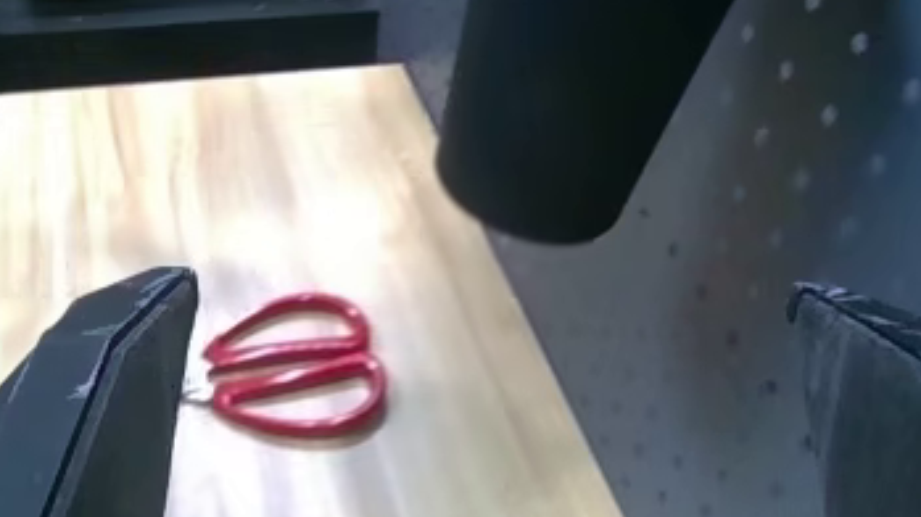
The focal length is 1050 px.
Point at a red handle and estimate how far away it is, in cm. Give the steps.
Pixel: (233, 394)
Opposite edges: (231, 420), (386, 386)
Size in pixels = sqrt((386 - 231)^2 + (420 - 386)^2) = 159 px
Actual size: about 7.7 cm
Distance from the camera = focal length * actual size / size in pixels = 1050 * 7.7 / 159 = 50.8 cm
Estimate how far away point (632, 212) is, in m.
0.444
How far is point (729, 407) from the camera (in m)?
0.385
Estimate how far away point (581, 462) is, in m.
0.507
